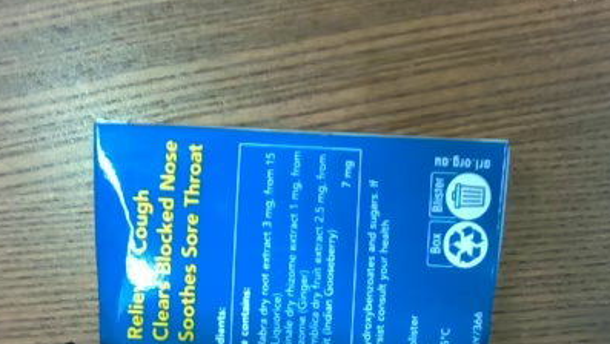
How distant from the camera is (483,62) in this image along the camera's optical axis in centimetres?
12.4

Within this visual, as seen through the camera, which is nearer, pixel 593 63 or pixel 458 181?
pixel 458 181

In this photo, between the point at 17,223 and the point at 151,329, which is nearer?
the point at 151,329

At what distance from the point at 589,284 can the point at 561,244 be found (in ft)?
0.04

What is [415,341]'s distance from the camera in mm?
94

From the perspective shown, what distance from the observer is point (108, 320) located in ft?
0.32

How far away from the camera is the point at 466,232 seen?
0.09 m

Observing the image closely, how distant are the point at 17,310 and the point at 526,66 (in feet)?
0.48

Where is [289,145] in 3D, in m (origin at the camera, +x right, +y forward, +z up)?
(-0.003, 0.096, 0.005)

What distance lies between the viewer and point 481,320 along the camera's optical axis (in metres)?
0.09

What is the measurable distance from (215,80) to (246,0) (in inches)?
0.83

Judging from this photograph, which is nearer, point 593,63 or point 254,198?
point 254,198

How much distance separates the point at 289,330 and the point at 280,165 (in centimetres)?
3.2

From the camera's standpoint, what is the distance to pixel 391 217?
0.10m

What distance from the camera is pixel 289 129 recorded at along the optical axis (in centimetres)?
12.6

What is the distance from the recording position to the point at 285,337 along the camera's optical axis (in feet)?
0.31

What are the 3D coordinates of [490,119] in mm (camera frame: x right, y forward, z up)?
(47, 124, 13)

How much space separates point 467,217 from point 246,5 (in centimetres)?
7.5

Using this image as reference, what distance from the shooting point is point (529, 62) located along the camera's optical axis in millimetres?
123

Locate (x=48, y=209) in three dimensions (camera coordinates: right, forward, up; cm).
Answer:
(-6.6, 13.0, -1.0)

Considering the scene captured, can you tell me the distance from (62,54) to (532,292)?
0.14m
